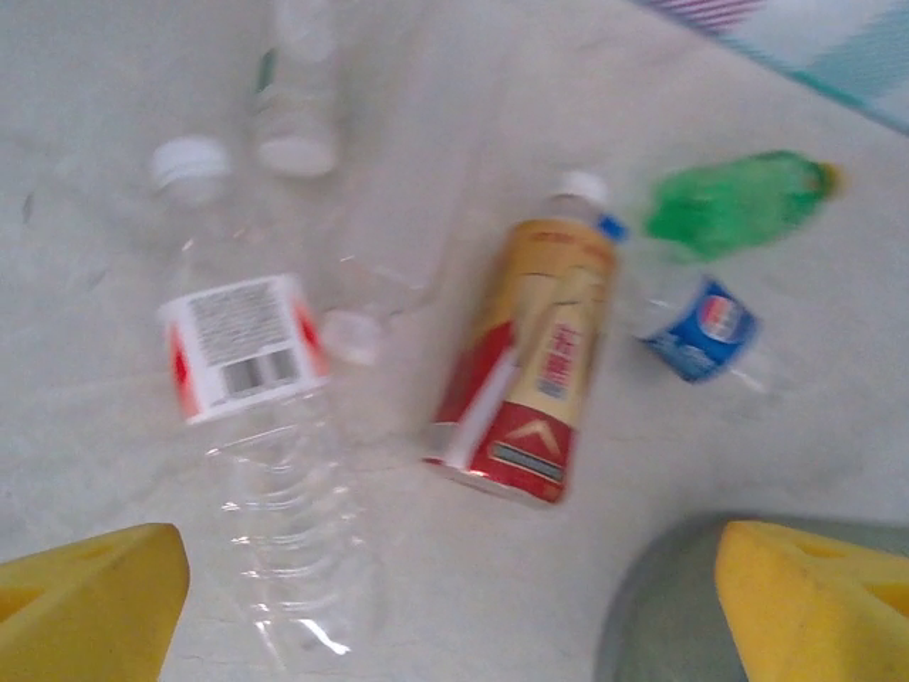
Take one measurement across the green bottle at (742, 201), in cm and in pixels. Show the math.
True span ≈ 5.4 cm
Edges: (734, 161), (752, 244)
Span in pixels = √((752 − 734)² + (244 − 161)²) = 85 px
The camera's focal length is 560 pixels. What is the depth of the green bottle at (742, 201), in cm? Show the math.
Depth = focal length × true span / span in pixels = 560 × 5.4 / 85 = 35.6 cm
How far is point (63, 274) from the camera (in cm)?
25.1
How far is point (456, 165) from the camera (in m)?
0.284
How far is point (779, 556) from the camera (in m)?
0.077
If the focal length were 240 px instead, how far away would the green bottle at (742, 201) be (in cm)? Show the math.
Depth = focal length × true span / span in pixels = 240 × 5.4 / 85 = 15.2 cm
